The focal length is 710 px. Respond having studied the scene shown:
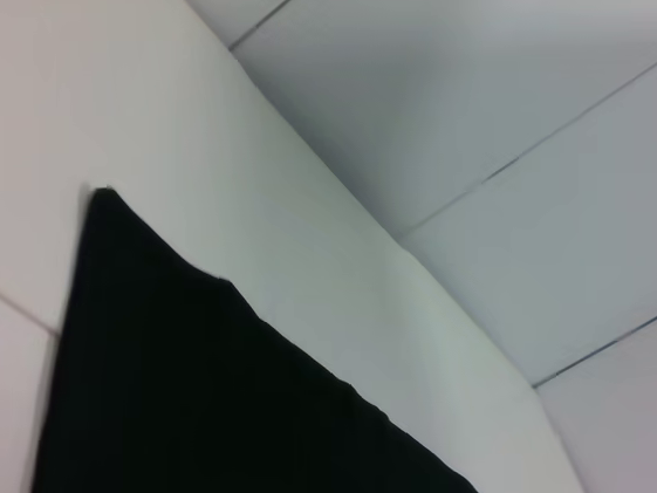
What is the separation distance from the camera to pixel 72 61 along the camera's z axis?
1.586 ft

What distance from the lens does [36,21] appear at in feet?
1.554

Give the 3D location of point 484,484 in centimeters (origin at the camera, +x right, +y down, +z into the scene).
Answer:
(14.9, 22.8, 68.9)

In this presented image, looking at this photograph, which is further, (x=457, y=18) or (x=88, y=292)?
(x=457, y=18)

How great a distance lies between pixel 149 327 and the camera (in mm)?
371

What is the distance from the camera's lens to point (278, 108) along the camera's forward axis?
869mm

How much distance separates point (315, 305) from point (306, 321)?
0.040 meters

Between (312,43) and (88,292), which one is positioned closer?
(88,292)

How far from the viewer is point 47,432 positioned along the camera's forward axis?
0.278 metres

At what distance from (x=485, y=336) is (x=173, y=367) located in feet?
2.639

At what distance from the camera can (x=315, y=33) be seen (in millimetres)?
827

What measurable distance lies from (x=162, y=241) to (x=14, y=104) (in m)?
0.111

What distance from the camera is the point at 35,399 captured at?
0.285 metres

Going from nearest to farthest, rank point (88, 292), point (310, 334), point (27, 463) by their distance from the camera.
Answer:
point (27, 463), point (88, 292), point (310, 334)

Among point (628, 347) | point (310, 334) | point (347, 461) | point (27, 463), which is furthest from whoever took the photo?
point (628, 347)

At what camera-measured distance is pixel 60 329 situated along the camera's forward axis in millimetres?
320

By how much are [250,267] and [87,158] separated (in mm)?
149

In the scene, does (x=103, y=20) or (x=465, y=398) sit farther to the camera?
(x=465, y=398)

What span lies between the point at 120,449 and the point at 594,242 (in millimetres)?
882

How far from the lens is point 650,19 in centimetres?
86.4

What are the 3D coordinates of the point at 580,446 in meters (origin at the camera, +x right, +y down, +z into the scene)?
(0.378, 0.302, 1.084)

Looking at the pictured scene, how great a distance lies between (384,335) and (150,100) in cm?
31.4

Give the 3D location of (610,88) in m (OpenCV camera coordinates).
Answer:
(0.356, -0.200, 0.912)
